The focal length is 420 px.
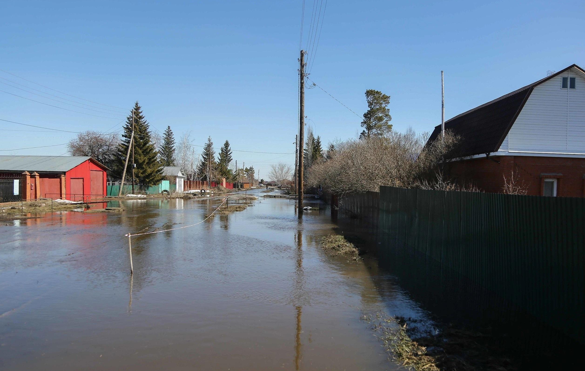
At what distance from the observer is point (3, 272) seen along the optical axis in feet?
30.3

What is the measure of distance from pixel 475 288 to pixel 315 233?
941 cm

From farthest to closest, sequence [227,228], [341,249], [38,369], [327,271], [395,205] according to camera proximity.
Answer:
[227,228], [395,205], [341,249], [327,271], [38,369]

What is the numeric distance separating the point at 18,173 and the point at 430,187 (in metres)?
36.7

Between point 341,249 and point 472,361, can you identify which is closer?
point 472,361

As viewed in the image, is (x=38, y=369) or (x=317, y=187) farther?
(x=317, y=187)

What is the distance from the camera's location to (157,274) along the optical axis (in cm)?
907

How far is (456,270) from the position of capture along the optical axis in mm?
9054

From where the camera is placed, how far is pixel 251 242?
13905 millimetres

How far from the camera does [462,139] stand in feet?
65.2

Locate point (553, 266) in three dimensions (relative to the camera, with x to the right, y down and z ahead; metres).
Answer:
(3.45, 1.07, 5.32)

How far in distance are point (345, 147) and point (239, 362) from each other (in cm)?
3475

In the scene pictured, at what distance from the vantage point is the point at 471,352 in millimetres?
4802

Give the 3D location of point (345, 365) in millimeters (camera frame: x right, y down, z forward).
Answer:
(587, 1996, 4554)

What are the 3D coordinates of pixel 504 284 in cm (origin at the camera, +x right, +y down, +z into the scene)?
(354, 166, 675)

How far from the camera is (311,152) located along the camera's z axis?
2723 inches

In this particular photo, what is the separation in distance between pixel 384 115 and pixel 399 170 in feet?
98.6

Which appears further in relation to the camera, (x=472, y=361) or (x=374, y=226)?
(x=374, y=226)

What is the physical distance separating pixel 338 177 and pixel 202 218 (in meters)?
10.3

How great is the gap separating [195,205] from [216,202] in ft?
18.1

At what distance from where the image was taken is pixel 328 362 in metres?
4.63

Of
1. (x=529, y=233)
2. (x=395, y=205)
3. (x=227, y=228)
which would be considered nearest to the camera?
(x=529, y=233)

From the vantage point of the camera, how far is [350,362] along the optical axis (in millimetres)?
4633
